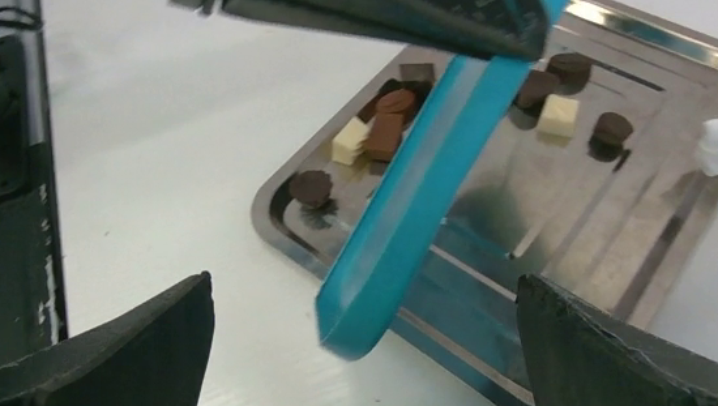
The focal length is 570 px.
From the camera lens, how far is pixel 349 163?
16.32 inches

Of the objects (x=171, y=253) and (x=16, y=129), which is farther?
(x=16, y=129)

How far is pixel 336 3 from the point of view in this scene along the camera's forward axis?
0.123 meters

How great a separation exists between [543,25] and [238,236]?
0.295 m

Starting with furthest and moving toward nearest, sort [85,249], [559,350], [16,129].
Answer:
[16,129]
[85,249]
[559,350]

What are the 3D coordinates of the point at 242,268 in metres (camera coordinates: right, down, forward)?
(-0.079, 0.044, 0.382)

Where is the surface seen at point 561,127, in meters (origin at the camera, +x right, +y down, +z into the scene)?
(0.148, -0.055, 0.411)

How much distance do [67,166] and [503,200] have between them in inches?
13.32

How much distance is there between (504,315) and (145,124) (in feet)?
1.055

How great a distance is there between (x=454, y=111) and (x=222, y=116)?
34.8 cm

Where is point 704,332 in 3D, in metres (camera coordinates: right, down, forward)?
(0.204, 0.076, 0.325)

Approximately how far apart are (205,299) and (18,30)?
0.534m

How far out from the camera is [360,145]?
40.9 cm

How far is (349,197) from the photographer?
402 mm

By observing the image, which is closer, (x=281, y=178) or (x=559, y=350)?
(x=559, y=350)

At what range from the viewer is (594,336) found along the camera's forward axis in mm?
97

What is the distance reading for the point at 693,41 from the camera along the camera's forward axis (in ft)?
1.473

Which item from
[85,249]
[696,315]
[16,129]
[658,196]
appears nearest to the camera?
[696,315]

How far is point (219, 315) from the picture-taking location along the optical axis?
0.365m

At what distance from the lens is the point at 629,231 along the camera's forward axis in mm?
366

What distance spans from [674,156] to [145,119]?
0.409 meters

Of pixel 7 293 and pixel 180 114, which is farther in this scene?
pixel 180 114

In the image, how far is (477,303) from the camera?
349mm
